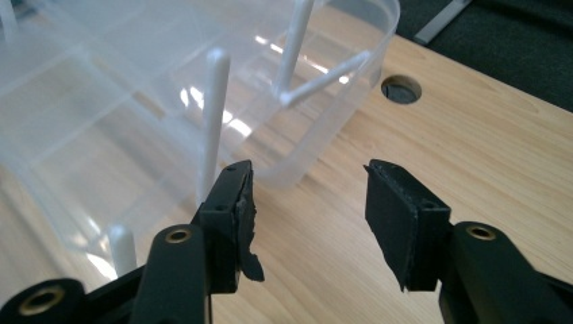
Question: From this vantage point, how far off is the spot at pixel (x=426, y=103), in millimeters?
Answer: 355 mm

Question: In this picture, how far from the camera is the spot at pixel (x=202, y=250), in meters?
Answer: 0.062 m

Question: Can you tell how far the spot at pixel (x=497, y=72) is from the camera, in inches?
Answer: 48.6 in

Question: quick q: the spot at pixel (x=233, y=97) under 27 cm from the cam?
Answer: no

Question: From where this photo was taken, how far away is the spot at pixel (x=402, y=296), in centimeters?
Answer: 25.4 cm

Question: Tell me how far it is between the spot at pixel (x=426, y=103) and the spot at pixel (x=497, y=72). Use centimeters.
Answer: 118.2 cm

